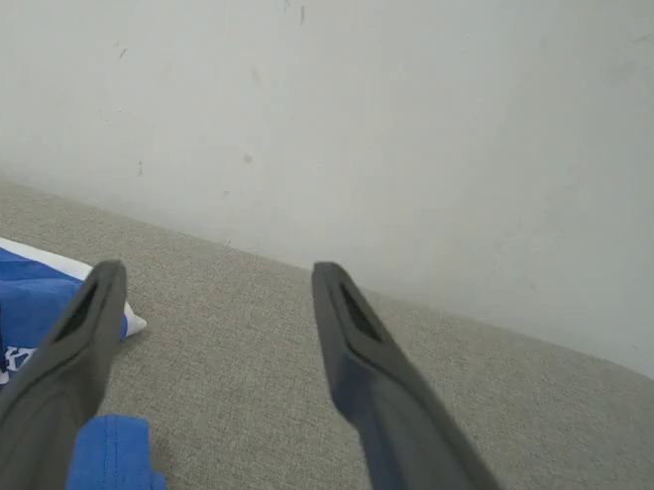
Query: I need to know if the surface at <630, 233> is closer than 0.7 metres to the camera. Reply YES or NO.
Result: YES
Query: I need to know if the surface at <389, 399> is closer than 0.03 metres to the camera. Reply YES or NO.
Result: NO
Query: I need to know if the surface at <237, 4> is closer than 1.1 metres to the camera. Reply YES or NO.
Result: YES
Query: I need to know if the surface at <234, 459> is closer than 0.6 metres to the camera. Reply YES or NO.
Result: YES
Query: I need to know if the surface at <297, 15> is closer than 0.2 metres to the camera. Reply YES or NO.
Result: NO
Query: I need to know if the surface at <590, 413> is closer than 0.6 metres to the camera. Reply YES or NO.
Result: YES
